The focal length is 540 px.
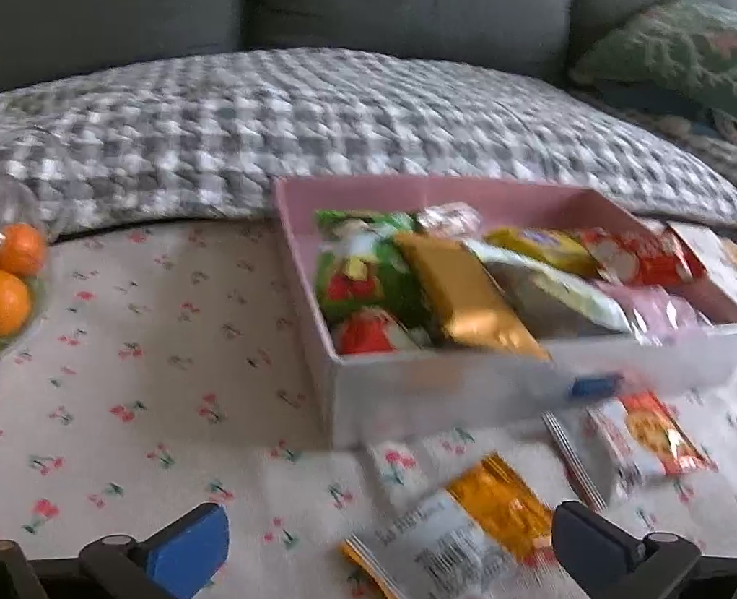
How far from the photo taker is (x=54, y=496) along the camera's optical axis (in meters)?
0.182

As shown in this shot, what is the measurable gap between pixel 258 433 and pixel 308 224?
0.582ft

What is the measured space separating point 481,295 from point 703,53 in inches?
29.14

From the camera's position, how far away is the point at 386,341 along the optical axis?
207mm

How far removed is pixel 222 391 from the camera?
0.241 meters

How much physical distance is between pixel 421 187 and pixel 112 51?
24.57 inches

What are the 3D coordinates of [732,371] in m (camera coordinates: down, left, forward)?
(0.035, -0.216, 0.264)

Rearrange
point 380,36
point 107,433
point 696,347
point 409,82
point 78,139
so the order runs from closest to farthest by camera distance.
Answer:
point 107,433
point 696,347
point 78,139
point 409,82
point 380,36

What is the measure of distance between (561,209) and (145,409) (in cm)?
33.2

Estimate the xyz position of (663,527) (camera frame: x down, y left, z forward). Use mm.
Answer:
(91, -122, 183)

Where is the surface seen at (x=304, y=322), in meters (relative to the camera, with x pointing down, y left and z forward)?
(0.010, 0.030, 0.250)

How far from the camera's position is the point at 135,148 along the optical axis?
35.4cm

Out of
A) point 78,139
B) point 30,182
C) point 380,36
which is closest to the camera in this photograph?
point 30,182

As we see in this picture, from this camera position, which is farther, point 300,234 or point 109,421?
point 300,234

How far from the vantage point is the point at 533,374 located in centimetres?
21.5

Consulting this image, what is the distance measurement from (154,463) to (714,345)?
0.921 feet

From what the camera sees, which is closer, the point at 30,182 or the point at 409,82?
the point at 30,182

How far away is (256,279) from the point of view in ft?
1.067

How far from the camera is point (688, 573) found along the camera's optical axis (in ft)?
0.232

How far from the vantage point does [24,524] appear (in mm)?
169

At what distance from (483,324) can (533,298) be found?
0.029m

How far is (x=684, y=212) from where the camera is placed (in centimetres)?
45.8
